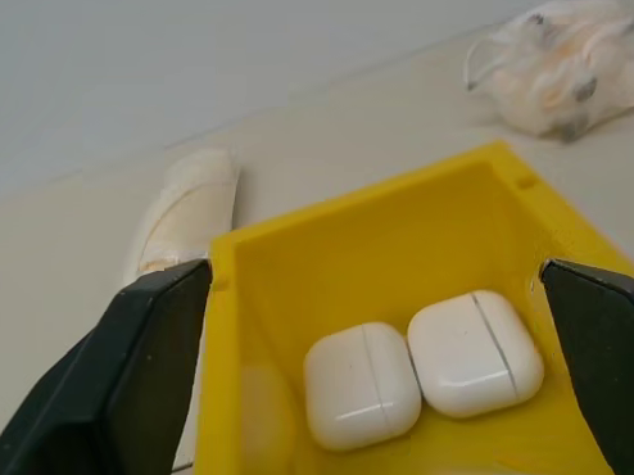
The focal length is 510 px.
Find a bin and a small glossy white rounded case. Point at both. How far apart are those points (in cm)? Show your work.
Bin: at (472, 221), depth ≈ 18.8 cm
Small glossy white rounded case: at (363, 401), depth ≈ 17.8 cm
Gap across the image ≈ 7.6 cm
Depth gap = 18.8 − 17.8 = 1.0 cm
Straight-line distance = √(gap across the image² + depth gap²) = √(7.6² + 1.0²) = 7.7 cm
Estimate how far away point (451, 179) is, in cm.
18.3
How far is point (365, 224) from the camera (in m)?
0.186
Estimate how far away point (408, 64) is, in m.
0.476
